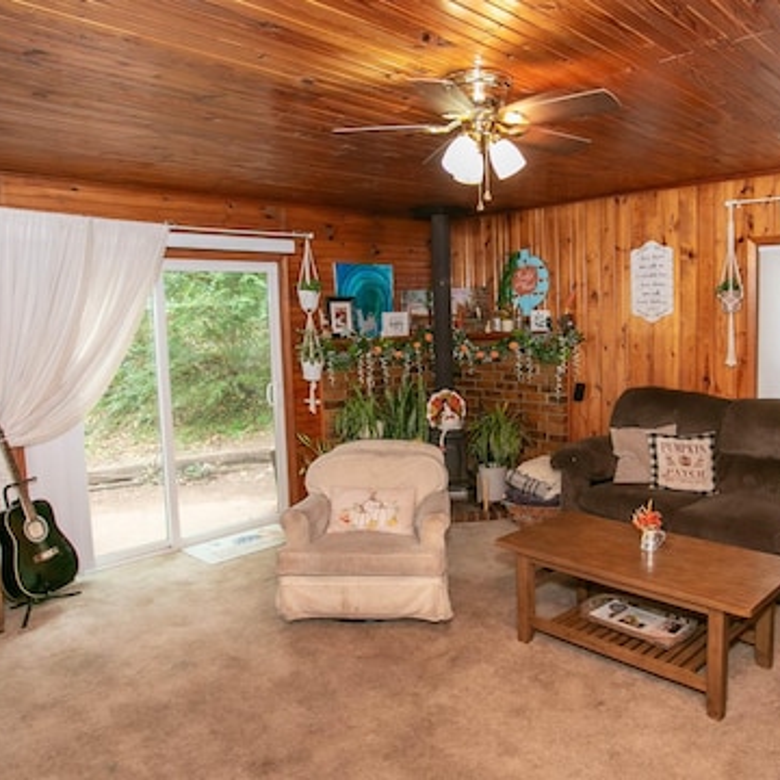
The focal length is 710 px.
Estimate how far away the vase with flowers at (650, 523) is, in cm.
317.9
